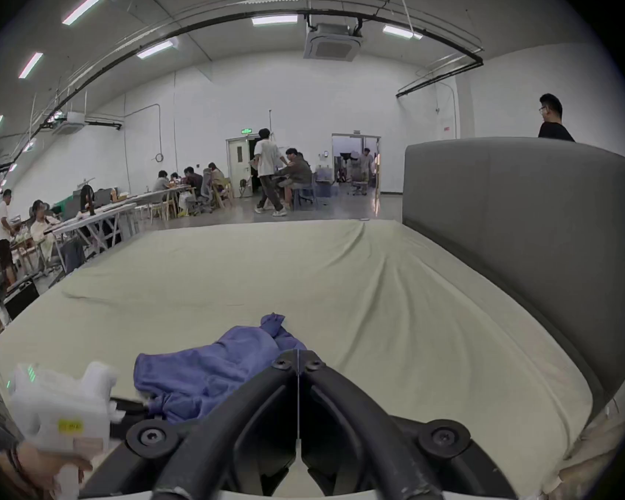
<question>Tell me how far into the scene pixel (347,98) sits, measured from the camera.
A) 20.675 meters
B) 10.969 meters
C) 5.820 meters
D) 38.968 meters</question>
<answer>C</answer>
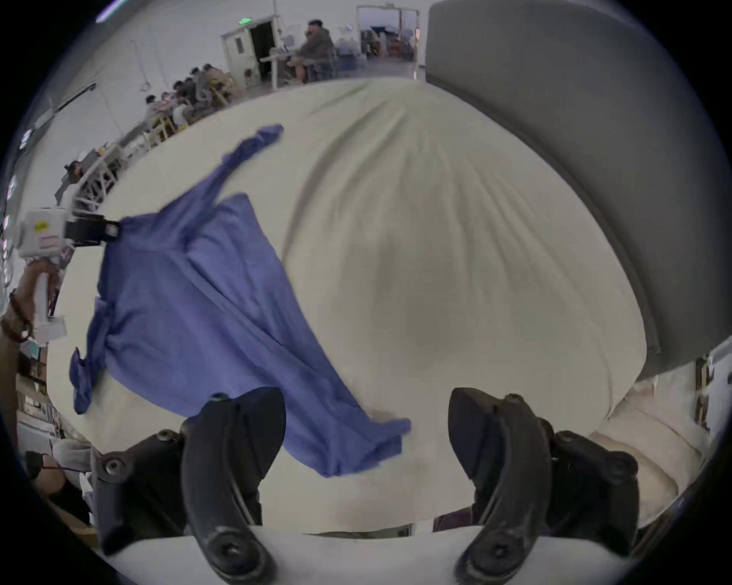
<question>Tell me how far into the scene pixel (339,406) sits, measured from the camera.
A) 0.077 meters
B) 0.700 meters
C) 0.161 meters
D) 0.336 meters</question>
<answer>C</answer>
